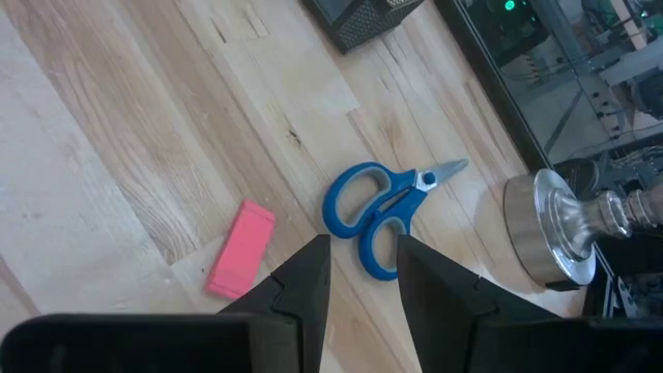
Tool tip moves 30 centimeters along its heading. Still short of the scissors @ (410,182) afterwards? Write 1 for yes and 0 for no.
0
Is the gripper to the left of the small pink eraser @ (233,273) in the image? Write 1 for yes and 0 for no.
0
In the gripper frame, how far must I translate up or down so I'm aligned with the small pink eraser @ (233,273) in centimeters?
3.8 centimeters down
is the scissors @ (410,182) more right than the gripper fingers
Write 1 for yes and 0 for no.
1
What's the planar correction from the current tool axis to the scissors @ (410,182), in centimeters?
4.8 centimeters right, 3.0 centimeters down
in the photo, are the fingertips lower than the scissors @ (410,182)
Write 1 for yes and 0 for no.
1
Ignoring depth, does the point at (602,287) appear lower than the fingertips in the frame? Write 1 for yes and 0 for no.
1
